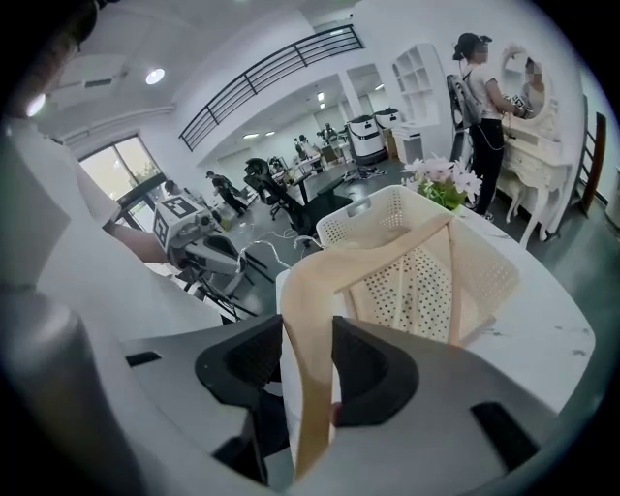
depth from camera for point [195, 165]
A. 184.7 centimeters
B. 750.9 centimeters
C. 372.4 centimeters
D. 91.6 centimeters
C.
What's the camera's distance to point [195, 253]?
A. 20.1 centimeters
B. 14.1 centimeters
A.
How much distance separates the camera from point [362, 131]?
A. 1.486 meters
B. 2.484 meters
B.
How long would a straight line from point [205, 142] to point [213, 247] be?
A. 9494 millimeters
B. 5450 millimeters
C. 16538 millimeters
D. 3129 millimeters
B.
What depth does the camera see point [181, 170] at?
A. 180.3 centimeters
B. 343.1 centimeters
B.
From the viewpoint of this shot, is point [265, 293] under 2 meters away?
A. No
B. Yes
B.
